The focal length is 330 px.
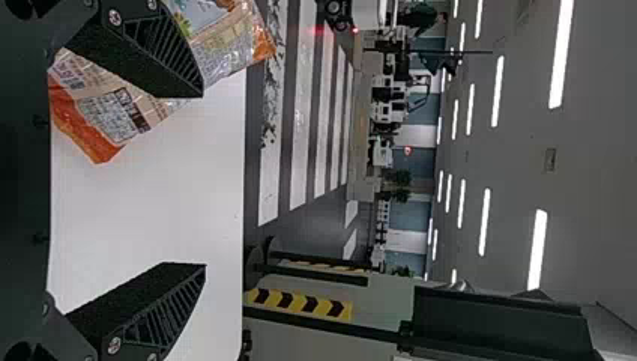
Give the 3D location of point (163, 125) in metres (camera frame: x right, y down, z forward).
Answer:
(-0.212, -0.071, 0.430)

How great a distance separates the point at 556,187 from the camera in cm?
343.3

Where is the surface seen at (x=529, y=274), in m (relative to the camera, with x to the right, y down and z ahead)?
(2.476, 1.148, 3.893)

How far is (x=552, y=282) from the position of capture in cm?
335.6

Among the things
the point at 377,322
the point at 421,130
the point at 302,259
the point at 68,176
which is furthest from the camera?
the point at 421,130

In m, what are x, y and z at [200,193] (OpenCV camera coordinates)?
(-0.197, 0.023, 0.521)

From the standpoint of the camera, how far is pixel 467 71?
8.85 metres

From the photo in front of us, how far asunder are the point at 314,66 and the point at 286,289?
249.4 centimetres

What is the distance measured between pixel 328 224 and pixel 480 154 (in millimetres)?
3859

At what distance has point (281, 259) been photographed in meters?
3.06

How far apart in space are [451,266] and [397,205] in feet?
13.61

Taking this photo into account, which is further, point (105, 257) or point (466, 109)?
point (466, 109)

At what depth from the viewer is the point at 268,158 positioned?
267.1 cm

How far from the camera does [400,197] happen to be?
1241.6cm

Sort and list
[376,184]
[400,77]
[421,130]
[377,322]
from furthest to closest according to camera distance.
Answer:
[421,130] > [400,77] > [376,184] > [377,322]

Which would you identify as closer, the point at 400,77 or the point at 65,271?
the point at 65,271

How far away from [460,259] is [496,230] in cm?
275.2

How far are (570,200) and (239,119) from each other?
141.81 inches

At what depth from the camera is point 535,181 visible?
4.00 metres

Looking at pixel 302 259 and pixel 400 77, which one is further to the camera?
pixel 400 77

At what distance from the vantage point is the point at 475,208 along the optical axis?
685.9cm

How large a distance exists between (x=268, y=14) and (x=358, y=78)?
4559mm

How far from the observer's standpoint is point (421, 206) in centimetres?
1251.7
